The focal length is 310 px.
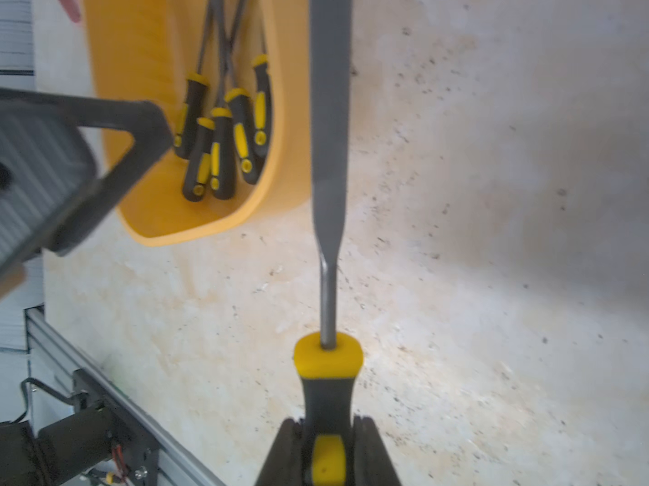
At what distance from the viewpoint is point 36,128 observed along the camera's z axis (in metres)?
0.063

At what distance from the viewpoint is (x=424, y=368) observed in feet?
0.577

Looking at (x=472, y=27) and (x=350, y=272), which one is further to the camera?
(x=350, y=272)

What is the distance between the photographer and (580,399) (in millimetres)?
138

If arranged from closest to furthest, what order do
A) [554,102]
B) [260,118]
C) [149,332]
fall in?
[554,102]
[260,118]
[149,332]

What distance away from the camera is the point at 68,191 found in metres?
0.066

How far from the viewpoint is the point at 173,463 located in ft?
1.090

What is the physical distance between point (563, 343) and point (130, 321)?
40.5 centimetres

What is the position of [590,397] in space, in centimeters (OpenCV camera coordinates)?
(12.0, 6.5, 13.6)

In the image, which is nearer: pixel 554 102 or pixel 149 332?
pixel 554 102

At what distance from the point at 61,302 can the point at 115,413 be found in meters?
0.207

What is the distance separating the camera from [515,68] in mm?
140

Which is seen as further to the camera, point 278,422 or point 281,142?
point 278,422

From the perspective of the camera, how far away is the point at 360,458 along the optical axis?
70 millimetres

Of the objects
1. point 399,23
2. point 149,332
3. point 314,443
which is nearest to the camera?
point 314,443

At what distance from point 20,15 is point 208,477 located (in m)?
0.627

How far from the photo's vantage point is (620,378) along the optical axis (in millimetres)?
129

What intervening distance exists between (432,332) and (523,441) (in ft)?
0.208

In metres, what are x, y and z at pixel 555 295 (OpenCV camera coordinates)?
(0.106, 0.022, 0.139)

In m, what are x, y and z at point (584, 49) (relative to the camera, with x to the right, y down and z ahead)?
(0.109, -0.075, 0.127)

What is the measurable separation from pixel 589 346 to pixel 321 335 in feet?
0.433

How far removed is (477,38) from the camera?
147 mm

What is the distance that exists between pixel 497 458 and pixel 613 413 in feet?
0.190
